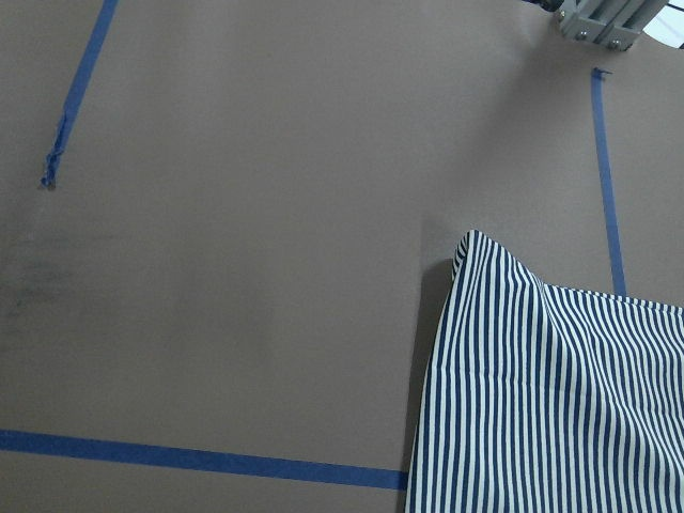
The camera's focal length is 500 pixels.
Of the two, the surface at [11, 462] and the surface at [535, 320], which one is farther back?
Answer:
the surface at [535, 320]
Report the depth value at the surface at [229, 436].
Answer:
The camera is 27.7cm from the surface at [229, 436].
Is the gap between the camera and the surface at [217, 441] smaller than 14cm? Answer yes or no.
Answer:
no
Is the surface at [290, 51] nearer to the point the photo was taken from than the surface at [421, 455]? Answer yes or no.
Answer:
no
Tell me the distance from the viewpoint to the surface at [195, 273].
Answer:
About 30.7cm.
